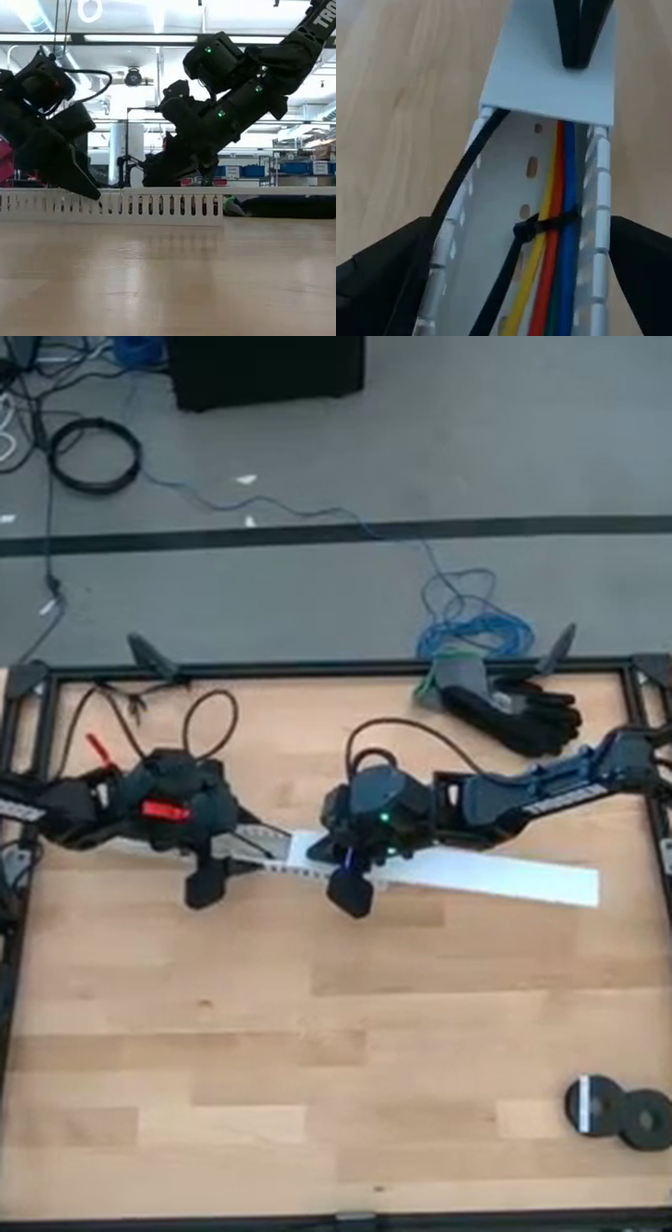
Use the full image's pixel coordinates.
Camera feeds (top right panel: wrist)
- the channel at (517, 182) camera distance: 15.4 cm
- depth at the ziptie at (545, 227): 13.3 cm
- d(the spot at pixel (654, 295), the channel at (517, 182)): 8.3 cm
